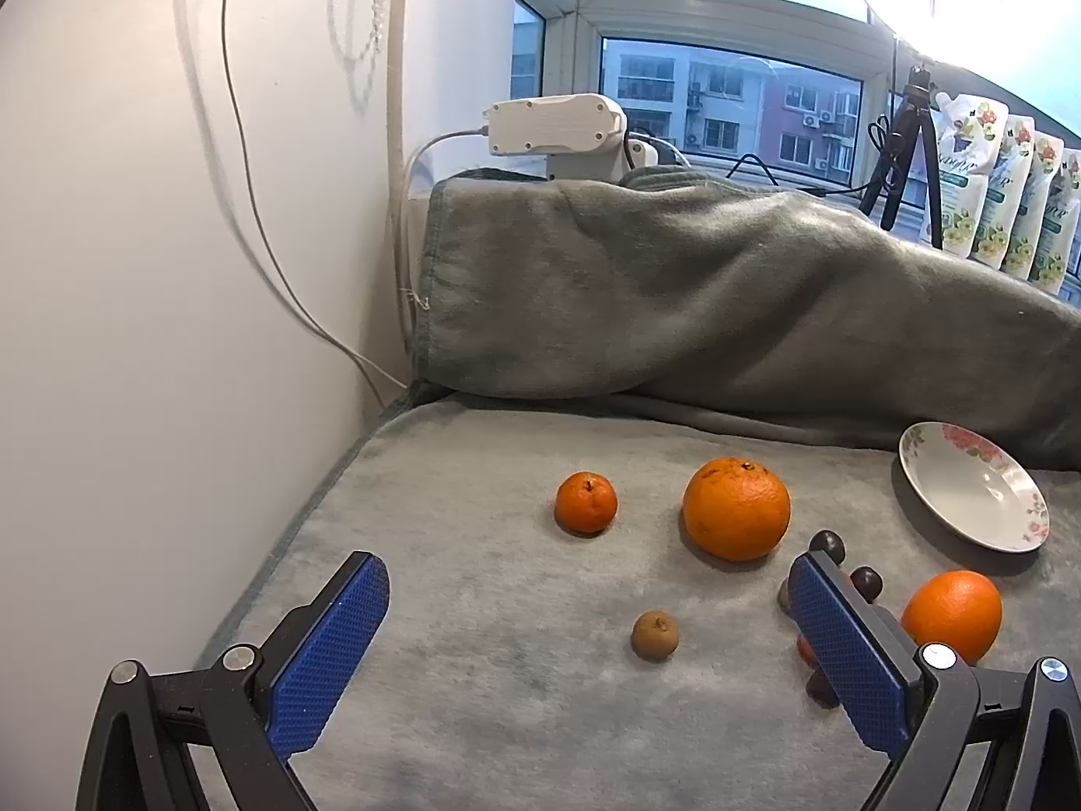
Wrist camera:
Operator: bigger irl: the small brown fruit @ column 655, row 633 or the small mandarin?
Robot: The small mandarin
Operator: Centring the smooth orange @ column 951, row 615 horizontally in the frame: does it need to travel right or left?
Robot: Left
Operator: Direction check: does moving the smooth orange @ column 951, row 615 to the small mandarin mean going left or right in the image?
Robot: Left
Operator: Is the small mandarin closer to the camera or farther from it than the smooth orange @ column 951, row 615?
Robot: Farther
